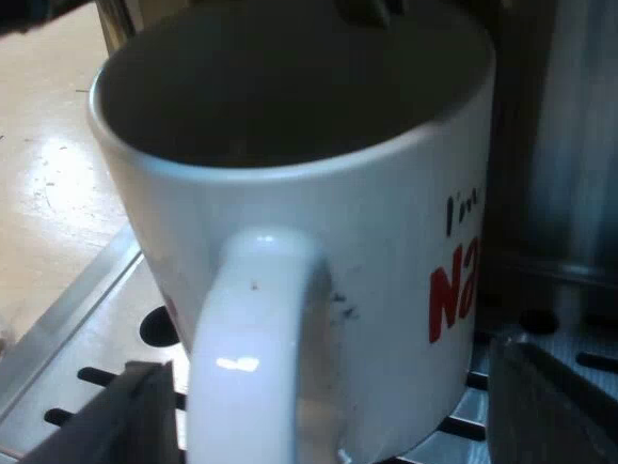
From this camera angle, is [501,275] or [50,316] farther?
[50,316]

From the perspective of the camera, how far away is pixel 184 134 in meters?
0.162

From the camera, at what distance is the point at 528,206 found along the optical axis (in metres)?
0.197

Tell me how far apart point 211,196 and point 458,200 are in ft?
0.157

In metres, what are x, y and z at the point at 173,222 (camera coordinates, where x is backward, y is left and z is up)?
(-0.119, 0.024, 0.002)

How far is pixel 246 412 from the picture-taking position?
92 mm

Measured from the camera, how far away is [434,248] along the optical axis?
0.128 metres

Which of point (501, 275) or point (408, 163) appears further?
point (501, 275)

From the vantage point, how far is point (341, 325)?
0.415ft

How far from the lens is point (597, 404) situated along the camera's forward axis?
90 mm

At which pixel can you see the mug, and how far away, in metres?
[379, 228], 0.116 metres

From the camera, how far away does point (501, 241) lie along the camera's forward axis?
0.210 m

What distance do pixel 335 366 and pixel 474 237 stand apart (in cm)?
4.1

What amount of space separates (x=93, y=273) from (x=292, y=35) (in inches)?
5.04

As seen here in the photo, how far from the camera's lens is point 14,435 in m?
0.189

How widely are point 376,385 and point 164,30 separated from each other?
95 millimetres

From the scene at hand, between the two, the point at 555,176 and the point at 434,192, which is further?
the point at 555,176

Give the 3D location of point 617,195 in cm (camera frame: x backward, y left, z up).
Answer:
(-18.4, -8.7, 1.0)
